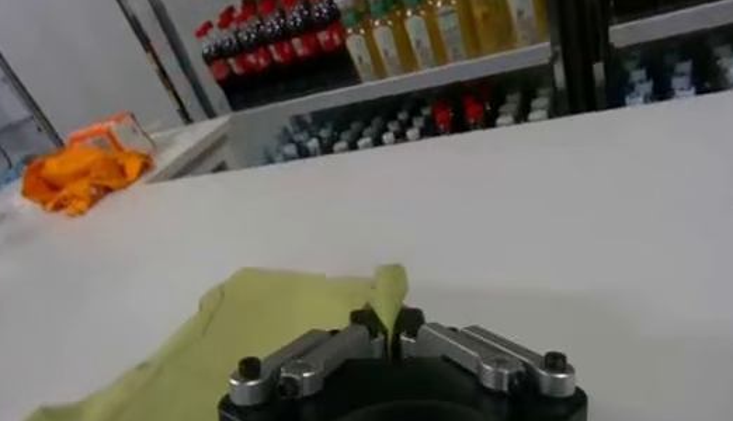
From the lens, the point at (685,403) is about 20.8 cm away.
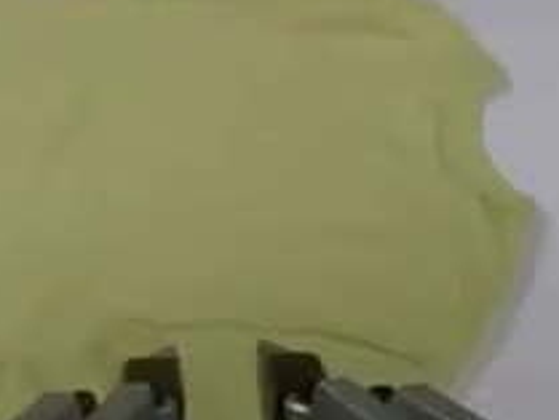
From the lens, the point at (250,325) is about 35.4 cm away.
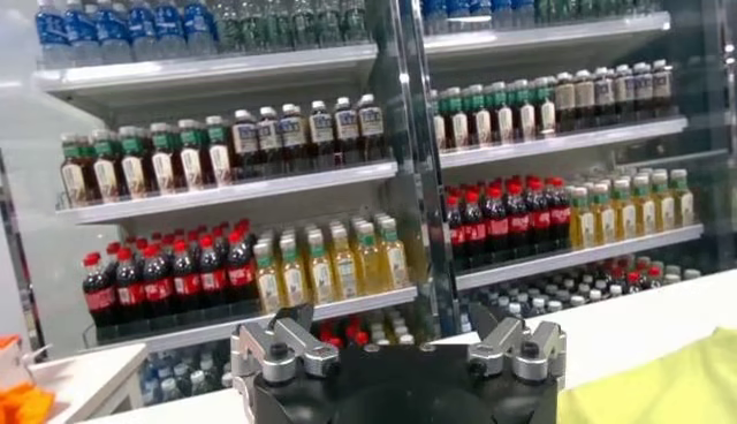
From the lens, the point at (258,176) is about 103.3 cm away.
